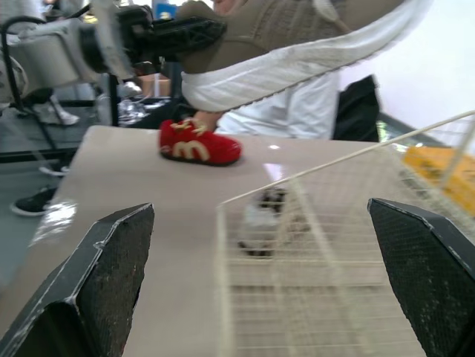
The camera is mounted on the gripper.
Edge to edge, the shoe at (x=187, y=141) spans sixty-seven millimetres.
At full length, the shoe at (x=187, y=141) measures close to one hundred forty-seven millimetres.
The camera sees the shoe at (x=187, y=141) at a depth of five hundred eighteen millimetres.
